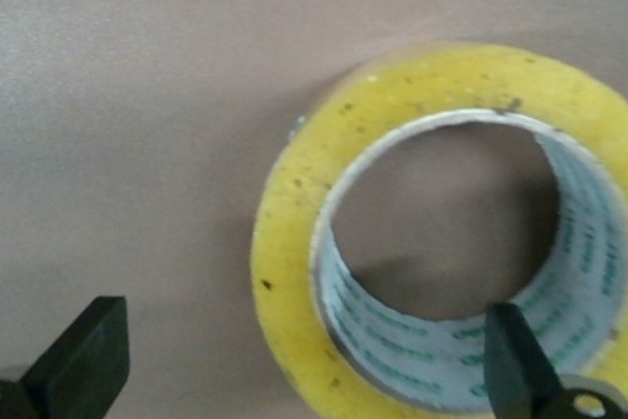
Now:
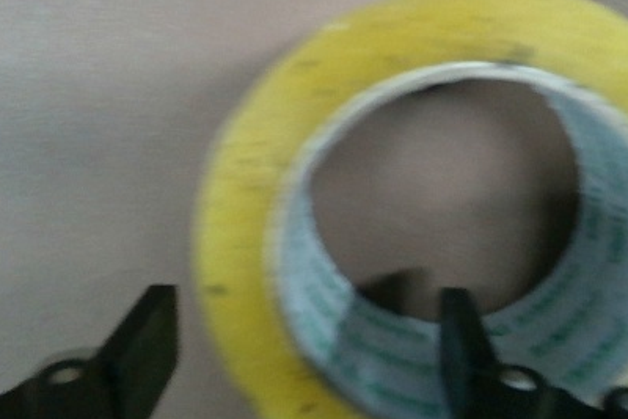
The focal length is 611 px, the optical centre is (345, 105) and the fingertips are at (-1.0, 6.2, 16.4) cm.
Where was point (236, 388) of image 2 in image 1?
[281, 364]
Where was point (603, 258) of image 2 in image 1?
[576, 267]
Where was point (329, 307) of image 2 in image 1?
[350, 302]
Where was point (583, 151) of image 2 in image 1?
[560, 179]
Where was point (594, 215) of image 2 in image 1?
[569, 233]
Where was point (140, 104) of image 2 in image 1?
[190, 130]
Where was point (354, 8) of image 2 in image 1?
[380, 61]
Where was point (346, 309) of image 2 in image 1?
[359, 303]
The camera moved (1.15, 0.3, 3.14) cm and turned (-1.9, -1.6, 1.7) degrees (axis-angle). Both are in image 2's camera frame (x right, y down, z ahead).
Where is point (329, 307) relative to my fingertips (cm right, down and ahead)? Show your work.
In image 1: (350, 302)
Lens distortion: small
Without the rotation = (350, 302) rotated by (1.9, 1.6, -1.7) degrees = (372, 280)
Shift in x = 372 - 329 = 43 px
Pixels from centre = 372 - 345 = 27 px
Depth = (focal length * move right - pixels from centre * move ahead) / shift = (611 * 1.15 - 27 * 3.14) / 43 = (702.65 - 84.78) / 43 = 617.87 / 43 = 14.4 cm
Right of the camera = (x - centre x) * depth / focal length = (329 - 345) * 14.4 / 611 = -0.4 cm
Down from the camera = (y - centre y) * depth / focal length = (307 - 105) * 14.4 / 611 = 4.8 cm
Offset = (right, down, depth) - fingertips = (-0.4, 4.8, 14.4) - (-1.0, 6.2, 16.4) = (0.6, -1.4, -2.0) cm
Between the fingers? maybe
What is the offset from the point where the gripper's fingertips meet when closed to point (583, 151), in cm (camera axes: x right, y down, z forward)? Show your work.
In image 1: (560, 179)
Lens distortion: small
Without the rotation = (560, 179) rotated by (1.9, 1.6, -1.7) degrees = (580, 152)
Shift in x = 580 - 583 = -3 px, too small to triangulate
Estimated depth: about 15.5 cm
Right of the camera = (x - centre x) * depth / focal length = (583 - 345) * 15.5 / 611 = 6.0 cm
Down from the camera = (y - centre y) * depth / focal length = (151 - 105) * 15.5 / 611 = 1.2 cm
Offset = (right, down, depth) - fingertips = (6.0, 1.2, 15.5) - (-1.0, 6.2, 16.4) = (7.0, -5.0, -0.9) cm
Between the fingers? no
